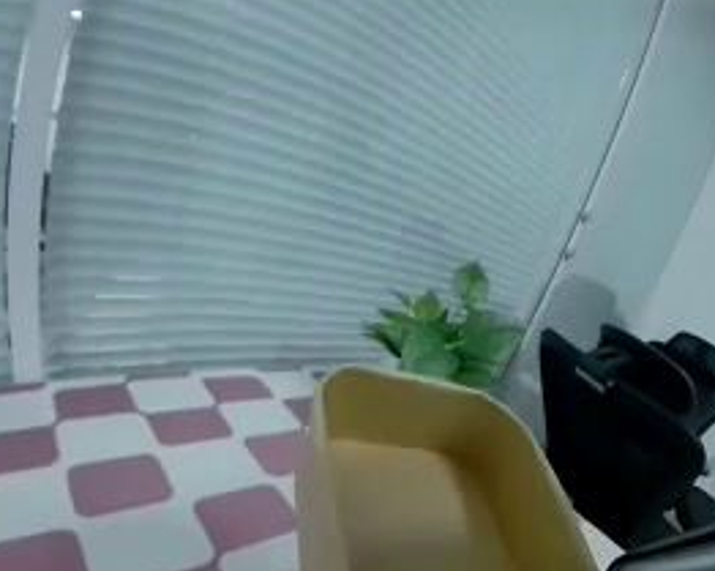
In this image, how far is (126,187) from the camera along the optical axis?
43.8 cm

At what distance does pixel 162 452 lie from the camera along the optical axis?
0.339 m

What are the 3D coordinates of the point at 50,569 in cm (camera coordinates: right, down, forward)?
(-20.8, 16.6, 18.6)

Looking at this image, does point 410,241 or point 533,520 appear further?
point 410,241

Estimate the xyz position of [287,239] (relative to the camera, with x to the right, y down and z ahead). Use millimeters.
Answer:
(-93, -65, 581)

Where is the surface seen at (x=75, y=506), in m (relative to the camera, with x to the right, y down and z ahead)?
(-0.220, 0.150, 0.244)

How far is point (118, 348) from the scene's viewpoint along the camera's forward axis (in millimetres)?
470

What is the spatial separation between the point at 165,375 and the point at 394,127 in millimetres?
464

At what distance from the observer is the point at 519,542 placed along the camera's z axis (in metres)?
0.142

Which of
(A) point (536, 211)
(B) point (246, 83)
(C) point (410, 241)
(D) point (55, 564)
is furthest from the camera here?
(A) point (536, 211)

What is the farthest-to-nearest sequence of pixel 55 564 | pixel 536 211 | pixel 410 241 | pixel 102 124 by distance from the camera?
1. pixel 536 211
2. pixel 410 241
3. pixel 102 124
4. pixel 55 564

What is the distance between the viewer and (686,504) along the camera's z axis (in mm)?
1276

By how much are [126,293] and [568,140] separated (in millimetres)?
895

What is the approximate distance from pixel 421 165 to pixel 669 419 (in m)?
0.608

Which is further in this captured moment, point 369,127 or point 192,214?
point 369,127

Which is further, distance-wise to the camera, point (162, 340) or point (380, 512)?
point (162, 340)

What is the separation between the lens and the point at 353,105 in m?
0.576

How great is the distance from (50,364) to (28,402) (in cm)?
7.3

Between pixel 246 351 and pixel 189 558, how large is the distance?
371mm

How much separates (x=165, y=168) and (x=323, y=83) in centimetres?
22.1

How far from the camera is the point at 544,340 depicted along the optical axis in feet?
3.187

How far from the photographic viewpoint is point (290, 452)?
15.65 inches

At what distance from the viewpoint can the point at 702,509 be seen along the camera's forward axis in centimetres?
127.4
